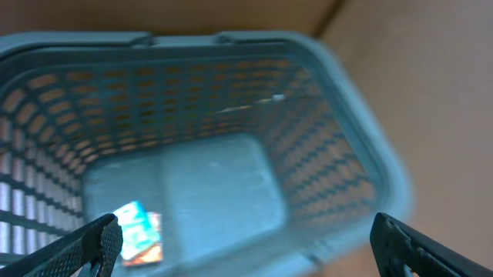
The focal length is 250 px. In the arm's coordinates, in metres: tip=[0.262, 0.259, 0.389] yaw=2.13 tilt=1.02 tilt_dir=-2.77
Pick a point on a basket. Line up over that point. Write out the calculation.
Basket: pixel (214, 127)
Spot straight below the gripper: (179, 272)
Offset right in the picture ≈ 0.030 m
Offset up in the picture ≈ 0.256 m
Picture right, in the arm's axes = (cos(yaw), sin(yaw)) = (cos(2.13), sin(2.13)) = (-0.531, 0.848)
Picture up, in the arm's axes = (-sin(yaw), cos(yaw)) = (-0.848, -0.531)
Move = offset right × picture right + offset up × picture up = 0.030 × (-0.531, 0.848) + 0.256 × (-0.848, -0.531) = (-0.233, -0.110) m
Goal = tip + move = (0.262, 0.259) + (-0.233, -0.110) = (0.029, 0.149) m
Length of the move = √((-0.233)² + (-0.110)²) = 0.258 m
Lined up to begin with (within 0.02 m)? 0.258 ≥ 0.02, so no
